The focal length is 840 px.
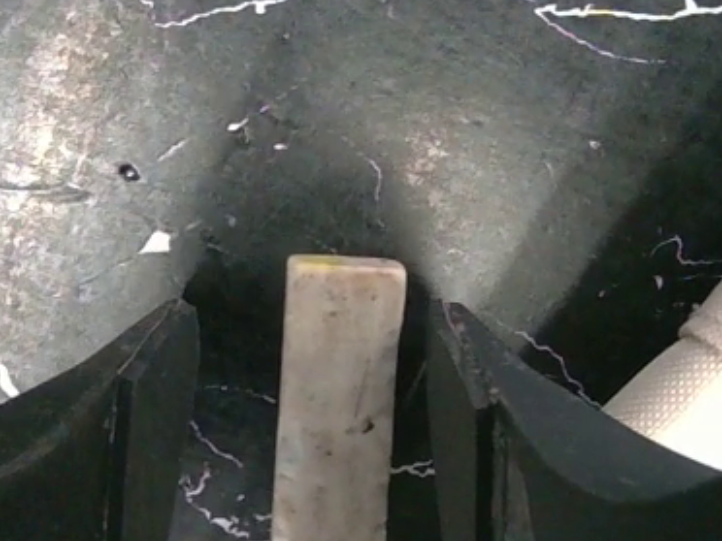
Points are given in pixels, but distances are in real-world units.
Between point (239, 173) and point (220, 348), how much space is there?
32mm

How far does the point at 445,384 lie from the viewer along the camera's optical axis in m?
0.121

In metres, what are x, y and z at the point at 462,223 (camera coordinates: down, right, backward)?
(-0.009, 0.019, -0.156)

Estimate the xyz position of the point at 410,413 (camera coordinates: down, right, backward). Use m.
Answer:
(0.027, 0.009, -0.162)

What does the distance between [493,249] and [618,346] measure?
31 millimetres

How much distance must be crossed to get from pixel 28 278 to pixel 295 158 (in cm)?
5.2

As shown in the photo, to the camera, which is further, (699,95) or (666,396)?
(699,95)

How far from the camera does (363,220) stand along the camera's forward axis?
0.505ft

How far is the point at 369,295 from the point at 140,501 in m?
0.053

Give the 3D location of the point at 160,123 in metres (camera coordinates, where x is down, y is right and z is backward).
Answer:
(-0.026, -0.036, -0.147)

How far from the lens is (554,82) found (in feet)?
0.503

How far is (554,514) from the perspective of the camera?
0.205 feet

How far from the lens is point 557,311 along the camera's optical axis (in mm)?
161

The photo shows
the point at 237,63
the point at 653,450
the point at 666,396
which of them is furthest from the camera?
the point at 237,63

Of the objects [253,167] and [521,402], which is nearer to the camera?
[521,402]

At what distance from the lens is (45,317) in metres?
0.151

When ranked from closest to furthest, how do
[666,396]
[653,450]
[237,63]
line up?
[653,450]
[666,396]
[237,63]

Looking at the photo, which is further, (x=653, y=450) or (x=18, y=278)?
(x=18, y=278)

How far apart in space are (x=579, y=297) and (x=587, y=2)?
0.055 m

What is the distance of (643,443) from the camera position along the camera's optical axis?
0.083m

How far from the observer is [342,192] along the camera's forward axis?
153 millimetres

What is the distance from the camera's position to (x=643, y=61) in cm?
15.4

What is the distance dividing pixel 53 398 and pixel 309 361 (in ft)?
0.187
